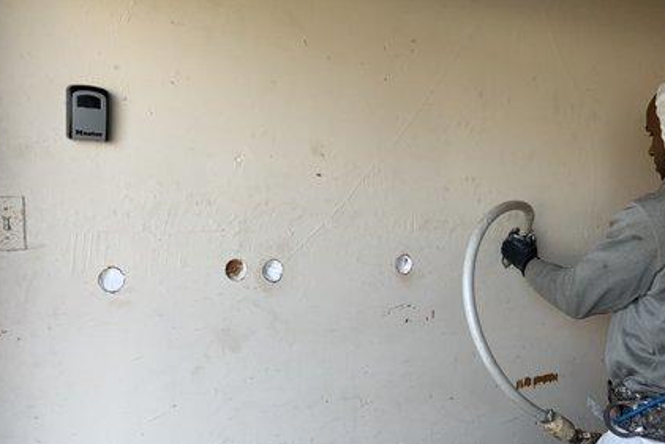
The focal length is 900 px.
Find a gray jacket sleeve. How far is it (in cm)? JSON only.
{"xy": [604, 269], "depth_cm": 203.6}
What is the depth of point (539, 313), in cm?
256.7
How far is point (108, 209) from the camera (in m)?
1.983
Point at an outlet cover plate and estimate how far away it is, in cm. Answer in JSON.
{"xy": [7, 223], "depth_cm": 190.3}
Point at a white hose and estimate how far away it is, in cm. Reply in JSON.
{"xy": [473, 305], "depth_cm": 229.0}
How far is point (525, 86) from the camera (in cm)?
242.9
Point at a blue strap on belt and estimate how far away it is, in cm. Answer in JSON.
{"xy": [642, 408], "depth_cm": 211.5}
